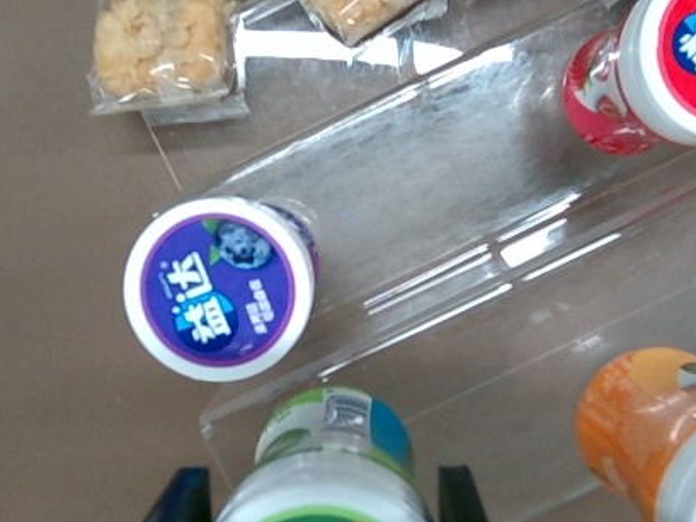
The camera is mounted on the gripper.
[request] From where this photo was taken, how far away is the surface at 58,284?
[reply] Depth: 36.7 cm.
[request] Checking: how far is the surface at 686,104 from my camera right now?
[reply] It's roughly 18.7 cm from the lens.
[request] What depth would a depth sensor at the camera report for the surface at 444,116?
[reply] 35.1 cm from the camera.
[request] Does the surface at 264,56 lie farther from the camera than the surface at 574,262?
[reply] yes
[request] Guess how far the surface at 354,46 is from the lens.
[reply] Roughly 32.1 cm from the viewpoint.
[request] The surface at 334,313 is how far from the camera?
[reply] I'd say 35.9 cm.
